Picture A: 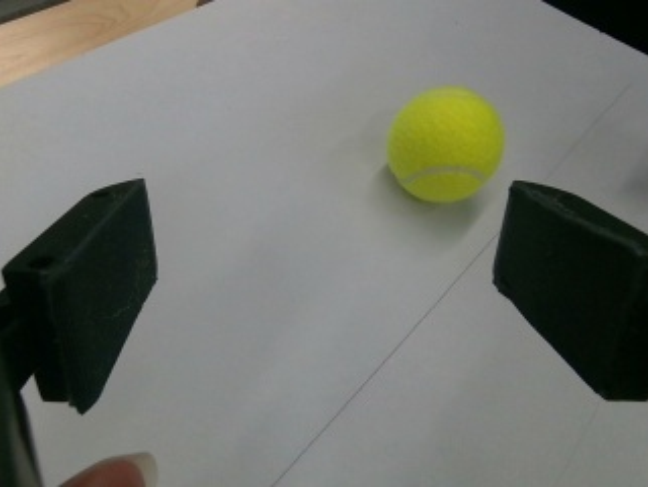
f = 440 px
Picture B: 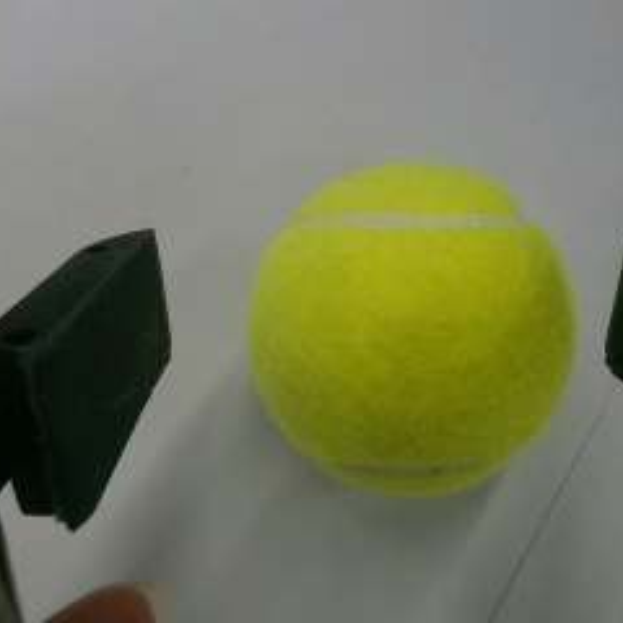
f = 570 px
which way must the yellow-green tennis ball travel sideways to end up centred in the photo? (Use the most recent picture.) left
